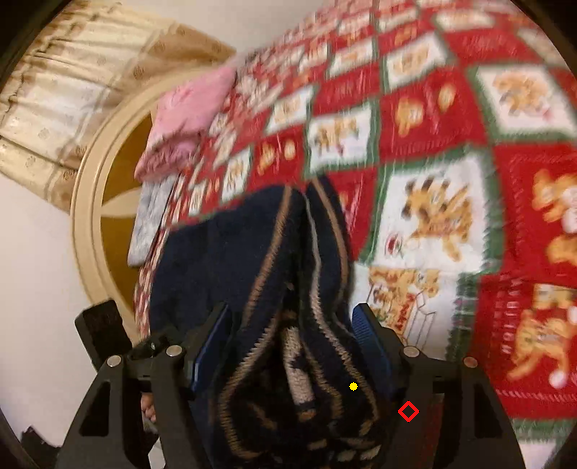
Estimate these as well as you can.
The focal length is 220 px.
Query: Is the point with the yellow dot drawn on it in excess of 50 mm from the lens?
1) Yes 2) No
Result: 1
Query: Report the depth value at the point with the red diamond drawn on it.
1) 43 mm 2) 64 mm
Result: 1
